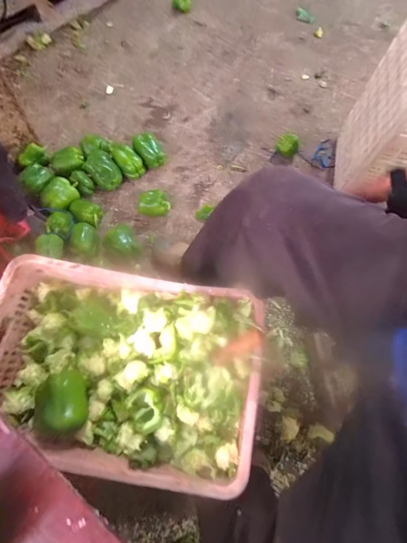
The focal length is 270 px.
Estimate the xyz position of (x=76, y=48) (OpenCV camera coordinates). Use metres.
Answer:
(-0.581, -1.022, 1.227)

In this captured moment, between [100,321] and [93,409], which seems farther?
[100,321]

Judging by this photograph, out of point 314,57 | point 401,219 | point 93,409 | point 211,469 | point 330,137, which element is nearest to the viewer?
point 401,219

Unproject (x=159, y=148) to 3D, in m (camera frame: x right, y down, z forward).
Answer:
(-0.155, -0.433, 0.944)

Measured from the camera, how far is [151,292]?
1.851 feet

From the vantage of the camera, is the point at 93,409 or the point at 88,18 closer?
the point at 93,409

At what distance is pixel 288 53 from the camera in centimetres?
125.0

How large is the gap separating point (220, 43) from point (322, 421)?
64.27 inches

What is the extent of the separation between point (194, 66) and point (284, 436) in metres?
1.505

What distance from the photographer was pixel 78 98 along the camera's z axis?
110.0 centimetres

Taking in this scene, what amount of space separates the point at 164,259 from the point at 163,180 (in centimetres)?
33.0

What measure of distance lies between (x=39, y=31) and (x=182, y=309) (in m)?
1.499

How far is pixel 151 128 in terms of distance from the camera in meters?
1.074

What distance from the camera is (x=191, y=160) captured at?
1008 mm

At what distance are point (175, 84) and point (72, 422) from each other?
1.328 meters

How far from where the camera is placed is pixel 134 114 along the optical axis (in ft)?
3.629

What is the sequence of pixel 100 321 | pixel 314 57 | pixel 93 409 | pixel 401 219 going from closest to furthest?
pixel 401 219, pixel 93 409, pixel 100 321, pixel 314 57

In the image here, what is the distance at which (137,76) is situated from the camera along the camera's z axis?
1.176m

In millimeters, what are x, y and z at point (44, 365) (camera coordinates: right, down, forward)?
(-344, 205, 581)

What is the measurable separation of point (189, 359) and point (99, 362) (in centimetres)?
19.1

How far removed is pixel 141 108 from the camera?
3.658 ft

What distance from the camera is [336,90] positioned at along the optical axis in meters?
1.198

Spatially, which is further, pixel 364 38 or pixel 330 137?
pixel 364 38
